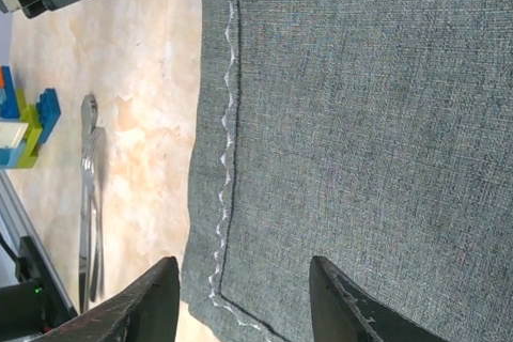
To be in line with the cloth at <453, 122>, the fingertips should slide 8.1 centimetres right.
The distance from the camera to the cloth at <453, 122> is 17.9 centimetres.
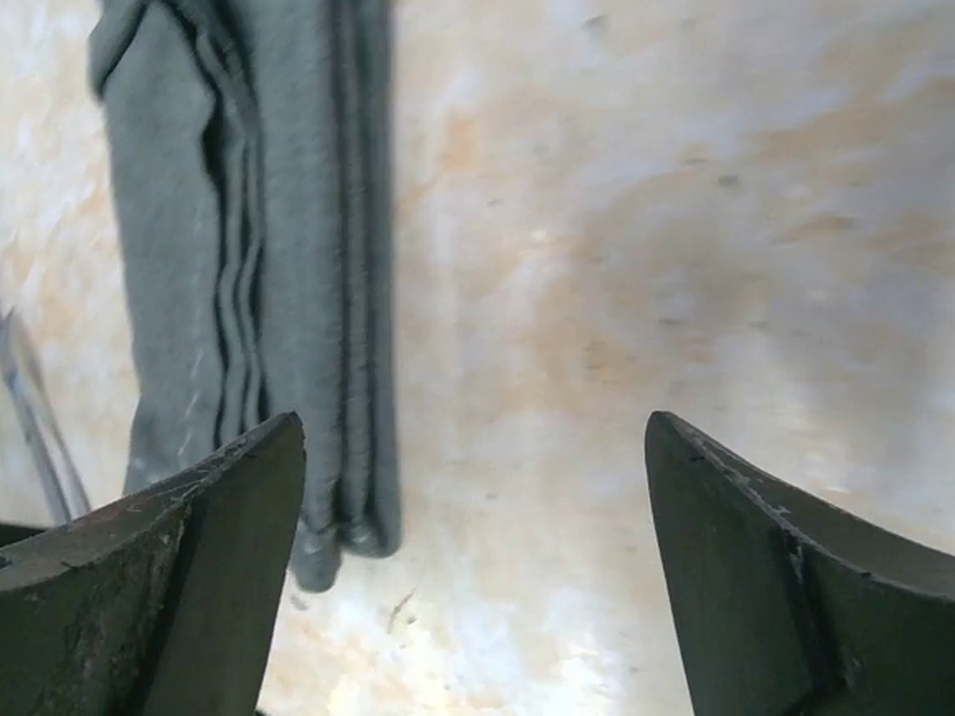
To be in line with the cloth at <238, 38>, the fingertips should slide 9.3 centimetres left.
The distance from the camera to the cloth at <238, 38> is 27.2 centimetres.
